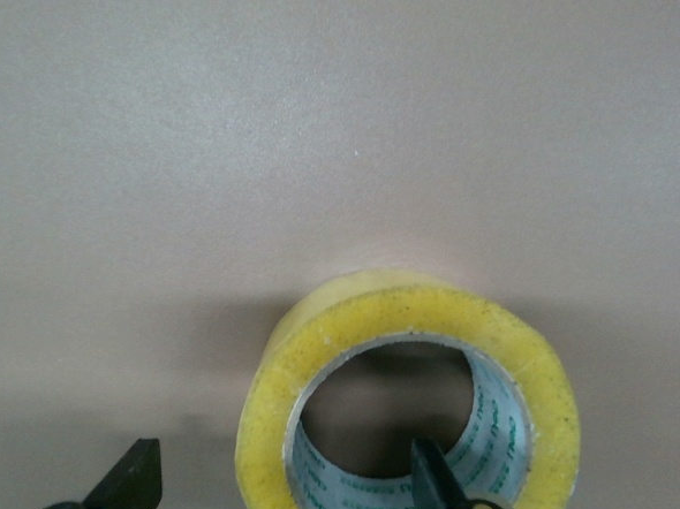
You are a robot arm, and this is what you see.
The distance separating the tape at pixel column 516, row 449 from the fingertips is 0.079 meters.
